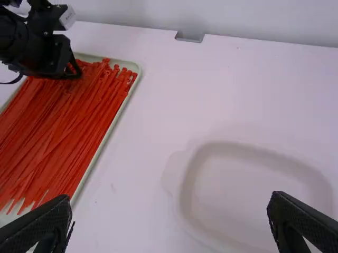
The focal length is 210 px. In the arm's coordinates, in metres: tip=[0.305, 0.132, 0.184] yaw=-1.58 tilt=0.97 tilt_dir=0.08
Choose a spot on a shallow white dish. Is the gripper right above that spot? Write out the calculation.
Shallow white dish: pixel (253, 184)
Spot straight below the gripper: (193, 229)
Offset right in the picture ≈ 0.089 m
Offset up in the picture ≈ 0.060 m
Picture right, in the arm's axes = (cos(yaw), sin(yaw)) = (cos(-1.58), sin(-1.58)) = (-0.009, -1.000)
Picture up, in the arm's axes = (-sin(yaw), cos(yaw)) = (1.000, -0.009)
Move = offset right × picture right + offset up × picture up = 0.089 × (-0.009, -1.000) + 0.060 × (1.000, -0.009) = (0.059, -0.090) m
New position = tip + move = (0.305, 0.132) + (0.059, -0.090) = (0.364, 0.042) m
Length of the move = √(0.059² + (-0.090)²) = 0.108 m
Lined up (within 0.02 m)? 0.108 ≥ 0.02, so no
